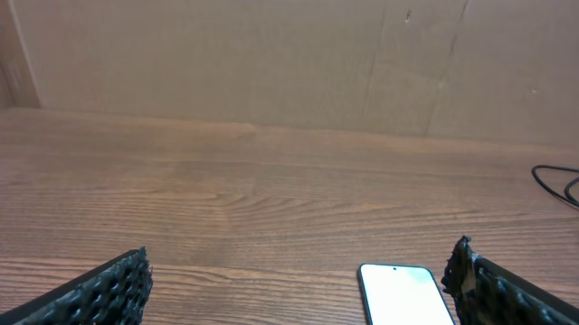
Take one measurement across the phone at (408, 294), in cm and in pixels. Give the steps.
Physical size ≈ 7.8 cm
Edges: (362, 294), (441, 294)
Apparent size = 441 - 362 = 79 px
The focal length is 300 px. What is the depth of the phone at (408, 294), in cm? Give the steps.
Depth = focal length * physical size / apparent size = 300 * 7.8 / 79 = 29.6 cm
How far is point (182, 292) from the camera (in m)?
0.269
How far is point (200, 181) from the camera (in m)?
0.422
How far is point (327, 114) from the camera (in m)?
0.612
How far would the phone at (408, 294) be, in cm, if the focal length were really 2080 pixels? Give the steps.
Depth = focal length * physical size / apparent size = 2080 * 7.8 / 79 = 205.4 cm
